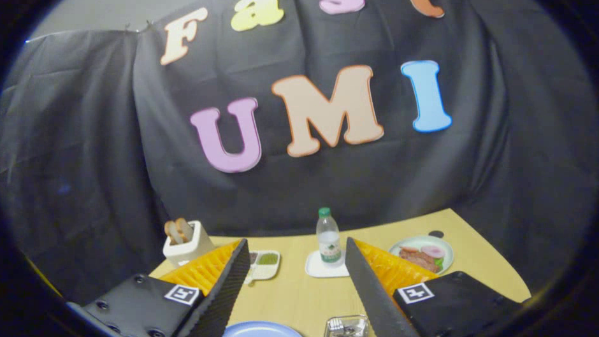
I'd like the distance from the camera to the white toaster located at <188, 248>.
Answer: 50.3 cm.
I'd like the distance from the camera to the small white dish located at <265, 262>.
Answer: 61.5 cm.
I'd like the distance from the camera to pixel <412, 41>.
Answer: 56.5 cm.
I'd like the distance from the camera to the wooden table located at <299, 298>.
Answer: 45.7 cm.
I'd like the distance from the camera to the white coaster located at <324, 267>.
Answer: 56.3 cm.
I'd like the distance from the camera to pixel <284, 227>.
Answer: 84.8 cm.
